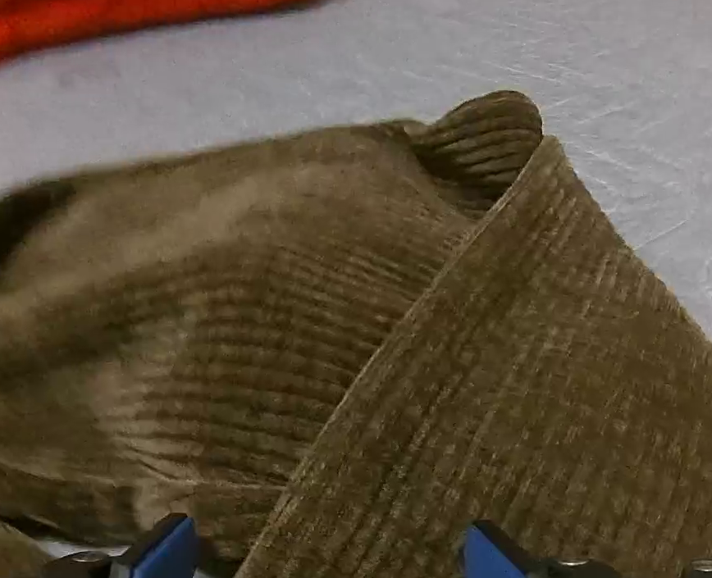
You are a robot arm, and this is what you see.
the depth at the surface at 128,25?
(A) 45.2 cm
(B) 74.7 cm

B

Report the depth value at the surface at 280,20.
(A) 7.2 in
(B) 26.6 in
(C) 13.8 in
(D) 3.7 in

B

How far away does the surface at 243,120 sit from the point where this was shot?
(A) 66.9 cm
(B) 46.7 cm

B

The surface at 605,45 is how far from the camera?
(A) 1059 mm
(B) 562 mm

B

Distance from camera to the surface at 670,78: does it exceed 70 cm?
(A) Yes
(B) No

B

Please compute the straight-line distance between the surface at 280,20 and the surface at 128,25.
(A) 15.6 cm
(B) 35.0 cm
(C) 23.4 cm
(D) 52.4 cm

C

